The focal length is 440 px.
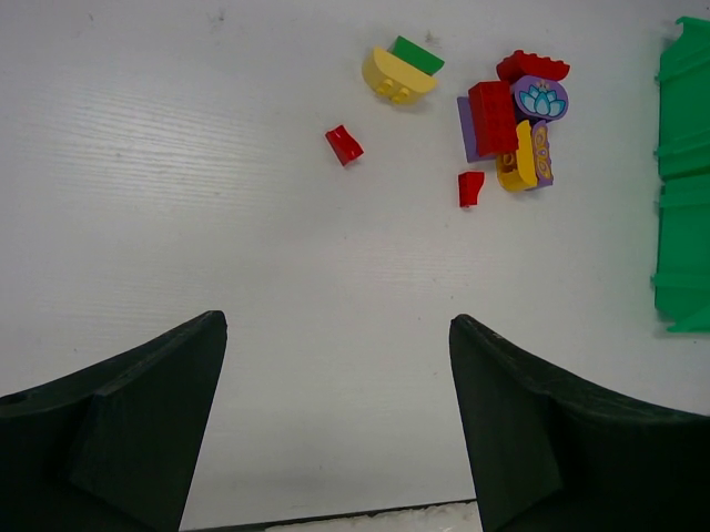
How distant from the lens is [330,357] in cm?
37.2

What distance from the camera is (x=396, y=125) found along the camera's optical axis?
0.395 meters

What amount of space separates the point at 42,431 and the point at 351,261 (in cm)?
32.3

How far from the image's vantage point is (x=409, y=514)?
39.2 cm

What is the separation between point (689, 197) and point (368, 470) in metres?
0.432

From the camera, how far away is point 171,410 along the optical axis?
0.346 ft

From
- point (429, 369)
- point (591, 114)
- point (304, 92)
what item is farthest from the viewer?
point (591, 114)

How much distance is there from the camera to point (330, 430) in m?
0.371

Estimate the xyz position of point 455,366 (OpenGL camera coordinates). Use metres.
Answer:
(0.034, -0.030, -0.140)

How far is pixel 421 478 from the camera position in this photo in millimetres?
397

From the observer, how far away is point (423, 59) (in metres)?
0.371

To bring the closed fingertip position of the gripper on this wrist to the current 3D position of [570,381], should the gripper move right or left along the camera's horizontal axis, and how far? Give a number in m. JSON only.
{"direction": "right", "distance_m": 0.051}

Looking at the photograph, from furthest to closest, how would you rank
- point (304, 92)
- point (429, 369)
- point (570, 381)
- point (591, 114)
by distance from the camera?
point (591, 114)
point (429, 369)
point (304, 92)
point (570, 381)

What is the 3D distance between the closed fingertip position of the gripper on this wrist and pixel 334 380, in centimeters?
23.6

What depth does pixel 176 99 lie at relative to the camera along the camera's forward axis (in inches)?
13.33

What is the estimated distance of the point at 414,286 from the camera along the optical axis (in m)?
0.397

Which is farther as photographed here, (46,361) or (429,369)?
(429,369)

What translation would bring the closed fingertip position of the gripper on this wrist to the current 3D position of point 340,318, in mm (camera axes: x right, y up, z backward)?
(-4, -23, -226)

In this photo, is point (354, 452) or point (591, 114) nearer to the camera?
point (354, 452)

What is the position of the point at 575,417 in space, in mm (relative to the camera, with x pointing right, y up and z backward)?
(34, -22, -66)

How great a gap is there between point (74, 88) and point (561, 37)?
0.465m

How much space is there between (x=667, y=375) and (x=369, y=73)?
468 millimetres

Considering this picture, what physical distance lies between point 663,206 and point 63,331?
593 mm

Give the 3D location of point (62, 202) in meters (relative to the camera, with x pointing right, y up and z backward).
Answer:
(-0.211, 0.051, -0.313)

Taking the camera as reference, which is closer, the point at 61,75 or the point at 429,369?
the point at 61,75

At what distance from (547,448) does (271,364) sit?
0.993 ft

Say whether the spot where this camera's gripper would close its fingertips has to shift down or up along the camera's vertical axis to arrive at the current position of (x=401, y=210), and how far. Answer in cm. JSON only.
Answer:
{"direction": "up", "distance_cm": 7.4}
